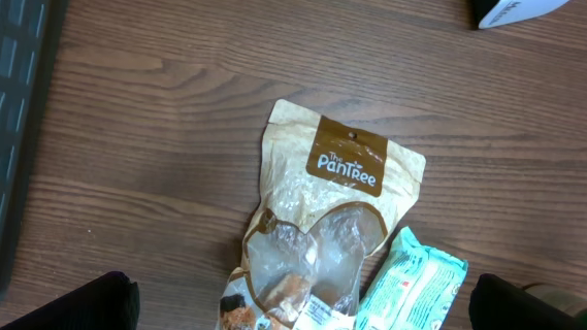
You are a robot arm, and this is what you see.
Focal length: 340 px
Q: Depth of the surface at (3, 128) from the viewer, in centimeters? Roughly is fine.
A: 23 cm
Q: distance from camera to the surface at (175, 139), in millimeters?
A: 307 mm
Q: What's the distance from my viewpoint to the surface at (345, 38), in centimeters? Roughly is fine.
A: 32 cm
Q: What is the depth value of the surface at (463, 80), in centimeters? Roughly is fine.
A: 33 cm
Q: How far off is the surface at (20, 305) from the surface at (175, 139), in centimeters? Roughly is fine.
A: 20 cm
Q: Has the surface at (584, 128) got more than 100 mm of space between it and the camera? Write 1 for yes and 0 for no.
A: 1
